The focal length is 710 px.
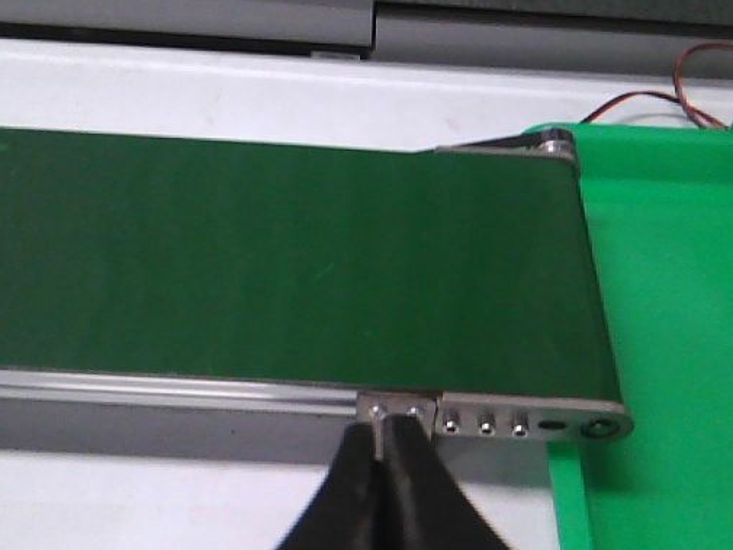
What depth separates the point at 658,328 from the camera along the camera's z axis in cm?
39.8

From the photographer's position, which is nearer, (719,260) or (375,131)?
(719,260)

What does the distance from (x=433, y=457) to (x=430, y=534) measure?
20 millimetres

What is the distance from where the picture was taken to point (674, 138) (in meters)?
0.46

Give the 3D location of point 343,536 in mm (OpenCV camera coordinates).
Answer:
(-3, 29, 79)

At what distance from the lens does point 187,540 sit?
0.32 m

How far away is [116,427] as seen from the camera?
321 mm

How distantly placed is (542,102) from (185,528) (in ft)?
1.25

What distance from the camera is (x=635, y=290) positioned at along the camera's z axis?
1.362 ft

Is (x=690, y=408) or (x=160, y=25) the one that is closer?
(x=690, y=408)

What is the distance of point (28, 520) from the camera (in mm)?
322

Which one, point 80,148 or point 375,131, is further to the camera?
point 375,131

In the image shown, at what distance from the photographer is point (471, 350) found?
0.31 metres

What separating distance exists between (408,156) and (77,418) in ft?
0.68

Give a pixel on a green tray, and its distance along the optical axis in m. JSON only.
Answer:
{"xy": [716, 383], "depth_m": 0.376}

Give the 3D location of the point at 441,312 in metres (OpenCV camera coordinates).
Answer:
(0.034, 0.017, 0.319)

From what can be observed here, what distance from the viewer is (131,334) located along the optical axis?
1.003ft

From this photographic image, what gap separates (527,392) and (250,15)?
375mm
